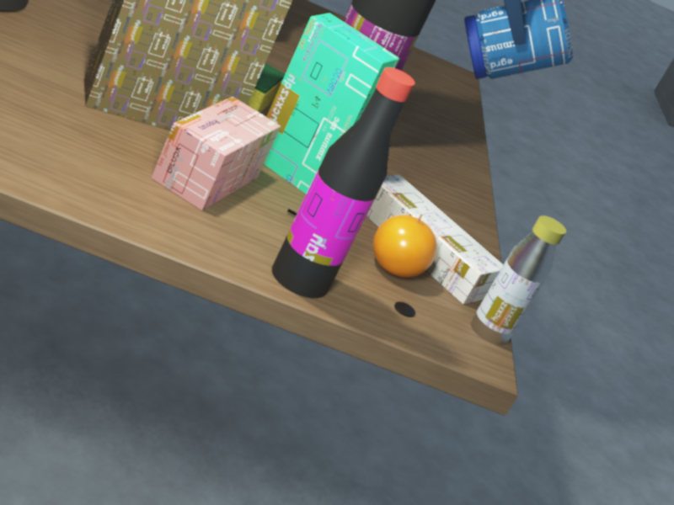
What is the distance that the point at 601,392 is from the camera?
106.97 inches

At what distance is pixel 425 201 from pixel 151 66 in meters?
0.33

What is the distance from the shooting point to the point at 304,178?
55.98 inches

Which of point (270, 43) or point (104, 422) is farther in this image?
point (104, 422)

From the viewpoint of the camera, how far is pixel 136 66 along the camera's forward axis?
1368mm

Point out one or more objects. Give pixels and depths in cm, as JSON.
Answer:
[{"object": "box", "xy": [215, 152], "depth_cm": 127.5}, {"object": "coin", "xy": [404, 309], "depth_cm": 130.4}]

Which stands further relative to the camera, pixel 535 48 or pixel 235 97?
pixel 535 48

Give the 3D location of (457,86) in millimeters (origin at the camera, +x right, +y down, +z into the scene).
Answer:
(176, -244, 1915)

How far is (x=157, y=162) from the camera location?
1305 mm

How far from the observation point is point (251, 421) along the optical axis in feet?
7.05

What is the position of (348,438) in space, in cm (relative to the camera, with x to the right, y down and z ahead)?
(1.9, 31.7, 221.9)

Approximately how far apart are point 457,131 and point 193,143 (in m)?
0.58

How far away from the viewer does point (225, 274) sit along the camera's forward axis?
122.2 cm

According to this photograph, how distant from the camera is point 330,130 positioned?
139.1 centimetres

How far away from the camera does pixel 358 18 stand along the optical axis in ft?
4.94

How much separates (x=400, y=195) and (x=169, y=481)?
2.406ft

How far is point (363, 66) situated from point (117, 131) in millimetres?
266

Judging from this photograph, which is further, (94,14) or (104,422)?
(104,422)
